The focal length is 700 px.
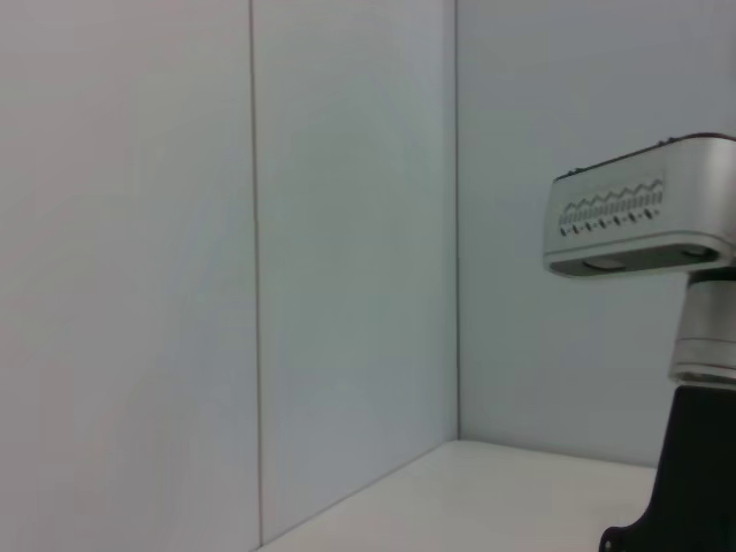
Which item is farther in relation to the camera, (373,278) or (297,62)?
(373,278)

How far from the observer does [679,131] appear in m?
0.712

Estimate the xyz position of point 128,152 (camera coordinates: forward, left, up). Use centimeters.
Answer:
(43.4, 14.3, 7.8)

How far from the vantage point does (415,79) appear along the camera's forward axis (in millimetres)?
743

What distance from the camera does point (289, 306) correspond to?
0.572 metres

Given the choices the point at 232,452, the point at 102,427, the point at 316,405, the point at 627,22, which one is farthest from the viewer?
the point at 627,22

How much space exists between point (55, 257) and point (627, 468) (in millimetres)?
616

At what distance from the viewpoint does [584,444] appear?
79.1 centimetres

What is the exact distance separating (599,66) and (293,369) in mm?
461

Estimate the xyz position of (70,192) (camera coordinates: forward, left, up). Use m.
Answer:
(0.402, 0.164, 0.049)

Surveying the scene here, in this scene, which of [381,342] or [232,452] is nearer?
[232,452]

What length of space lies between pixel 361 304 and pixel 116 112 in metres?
0.307

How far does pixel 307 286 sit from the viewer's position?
59.2cm

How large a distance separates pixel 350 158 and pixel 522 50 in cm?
28.0

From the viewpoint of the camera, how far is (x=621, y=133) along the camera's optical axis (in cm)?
74.1

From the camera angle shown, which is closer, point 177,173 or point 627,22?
point 177,173

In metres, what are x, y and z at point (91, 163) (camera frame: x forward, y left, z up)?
(0.413, 0.157, 0.068)

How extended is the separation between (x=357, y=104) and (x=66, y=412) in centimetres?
37.9

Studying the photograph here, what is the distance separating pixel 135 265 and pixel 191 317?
0.060 meters

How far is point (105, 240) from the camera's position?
0.422m

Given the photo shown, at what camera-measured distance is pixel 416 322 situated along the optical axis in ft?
2.496

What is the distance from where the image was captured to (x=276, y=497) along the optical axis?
56.7 cm

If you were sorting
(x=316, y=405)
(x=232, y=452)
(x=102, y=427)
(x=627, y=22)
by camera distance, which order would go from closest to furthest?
1. (x=102, y=427)
2. (x=232, y=452)
3. (x=316, y=405)
4. (x=627, y=22)
